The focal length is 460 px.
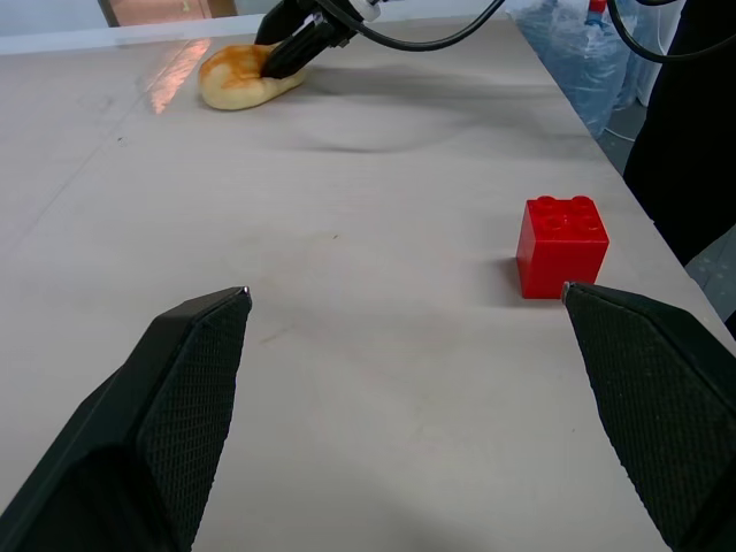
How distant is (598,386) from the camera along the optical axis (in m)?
0.088

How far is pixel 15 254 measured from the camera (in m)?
0.267

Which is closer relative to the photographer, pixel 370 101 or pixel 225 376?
pixel 225 376

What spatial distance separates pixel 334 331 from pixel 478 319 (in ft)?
0.211

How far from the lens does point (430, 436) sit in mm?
162

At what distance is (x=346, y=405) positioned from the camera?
17.3 cm

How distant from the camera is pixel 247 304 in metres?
0.102

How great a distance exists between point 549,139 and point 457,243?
133 millimetres

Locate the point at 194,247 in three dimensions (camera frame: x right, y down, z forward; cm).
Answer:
(-9.7, -1.7, 25.4)

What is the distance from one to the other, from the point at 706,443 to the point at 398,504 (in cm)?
10.5

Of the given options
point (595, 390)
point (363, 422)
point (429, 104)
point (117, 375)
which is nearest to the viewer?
point (117, 375)

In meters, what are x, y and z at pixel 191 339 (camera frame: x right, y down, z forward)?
(-0.028, 0.010, 0.070)

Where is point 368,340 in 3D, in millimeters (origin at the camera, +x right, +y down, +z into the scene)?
(0, 27, 196)

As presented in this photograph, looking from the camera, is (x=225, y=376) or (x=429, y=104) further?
(x=429, y=104)

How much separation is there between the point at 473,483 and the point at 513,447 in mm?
20

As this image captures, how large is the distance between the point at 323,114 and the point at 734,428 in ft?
1.162

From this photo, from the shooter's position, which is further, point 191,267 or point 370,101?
point 370,101

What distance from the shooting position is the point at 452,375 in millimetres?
181

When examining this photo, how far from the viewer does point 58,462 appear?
54mm

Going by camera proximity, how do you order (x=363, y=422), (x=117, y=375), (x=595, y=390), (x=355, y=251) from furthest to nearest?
(x=355, y=251), (x=363, y=422), (x=595, y=390), (x=117, y=375)

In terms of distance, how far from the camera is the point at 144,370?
2.51 inches

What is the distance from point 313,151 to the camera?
322 mm

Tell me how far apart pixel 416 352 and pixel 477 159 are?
16.4 centimetres
